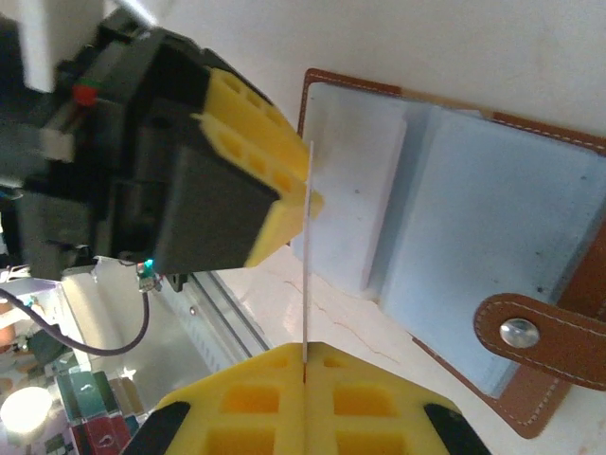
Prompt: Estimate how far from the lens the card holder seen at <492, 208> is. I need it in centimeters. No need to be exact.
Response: Depth: 13 centimeters.

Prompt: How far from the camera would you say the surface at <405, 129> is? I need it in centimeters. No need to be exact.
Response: Its depth is about 15 centimeters.

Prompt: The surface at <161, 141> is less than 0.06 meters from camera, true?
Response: Nope.

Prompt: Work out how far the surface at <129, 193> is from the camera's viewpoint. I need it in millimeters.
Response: Approximately 121 millimeters.

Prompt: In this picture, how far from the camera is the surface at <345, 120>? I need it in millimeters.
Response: Depth: 173 millimeters.

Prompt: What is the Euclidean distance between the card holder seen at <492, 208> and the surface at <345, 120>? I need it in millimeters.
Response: Around 76 millimeters, point to point.

